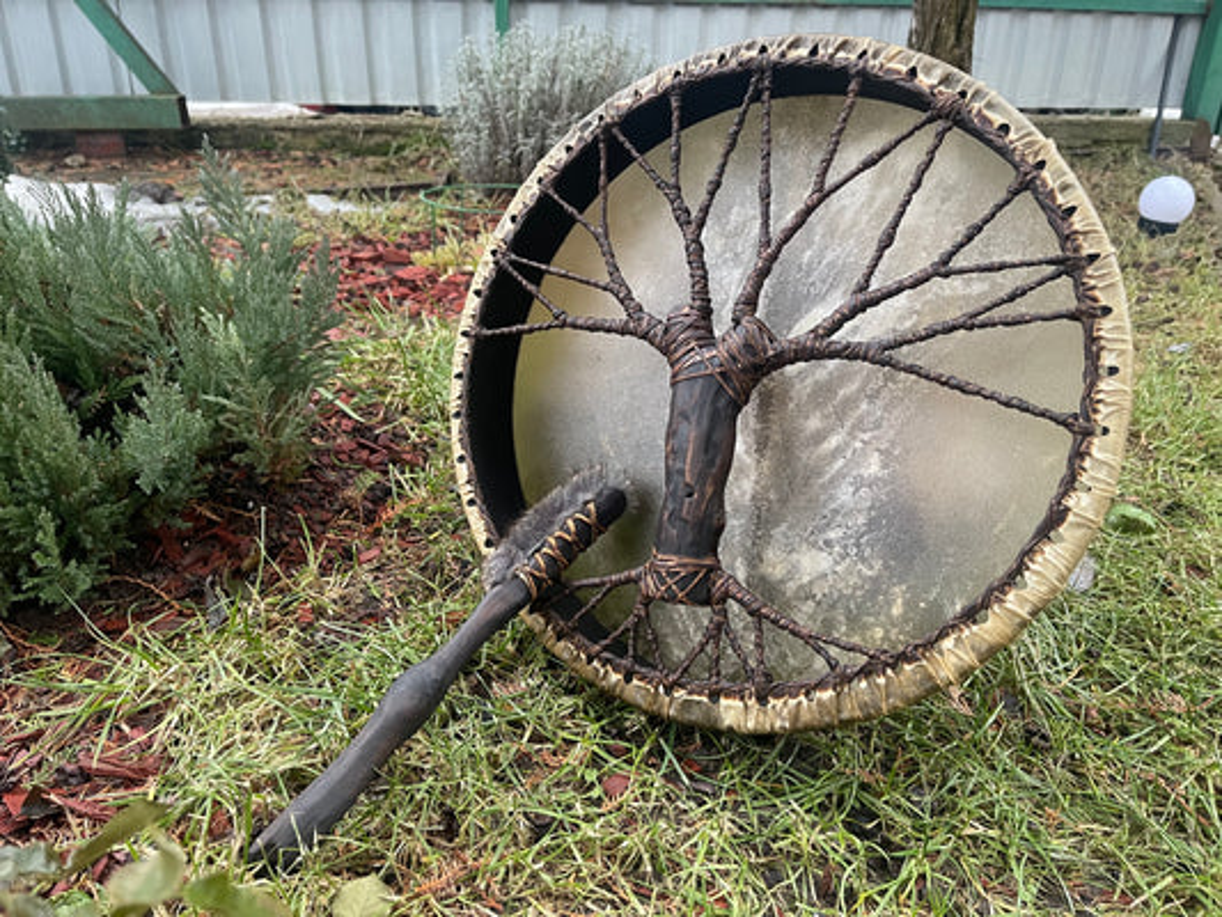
Tell me the distance from the camera to the shaman drum at [799, 379]. Use inches. Leave out the unit.
41.6
Hey, how wide's the shaman drum at [799, 379], in inches? Leave out the unit.
20.7
